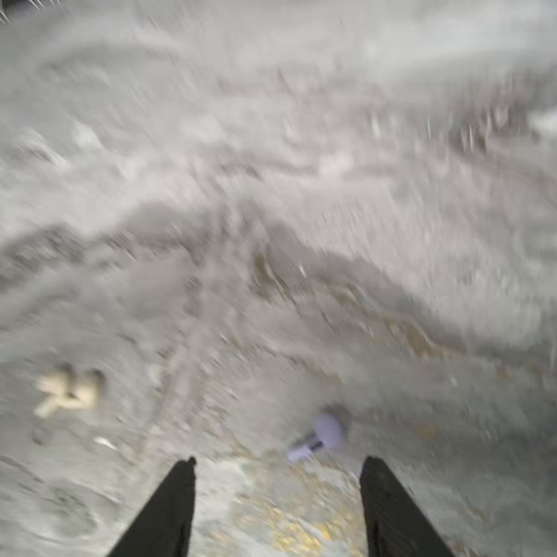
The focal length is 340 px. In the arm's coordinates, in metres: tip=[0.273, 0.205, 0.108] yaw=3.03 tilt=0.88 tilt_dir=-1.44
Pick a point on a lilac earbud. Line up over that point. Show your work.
Lilac earbud: pixel (328, 429)
Spot straight below the gripper: (324, 455)
Error right in the picture ~ 0.003 m
Error up in the picture ~ 0.012 m
Picture right, in the arm's axes = (cos(yaw), sin(yaw)) = (cos(3.03), sin(3.03)) = (-0.994, 0.111)
Picture up, in the arm's axes = (-sin(yaw), cos(yaw)) = (-0.111, -0.994)
Move = error right * picture right + error up * picture up = 0.003 * (-0.994, 0.111) + 0.012 * (-0.111, -0.994) = (-0.004, -0.012) m
Goal = tip + move = (0.273, 0.205) + (-0.004, -0.012) = (0.269, 0.193) m
Length of the move = sqrt((-0.004)**2 + (-0.012)**2) = 0.013 m
Lined up already (within 0.02 m)? 0.013 < 0.02, so yes
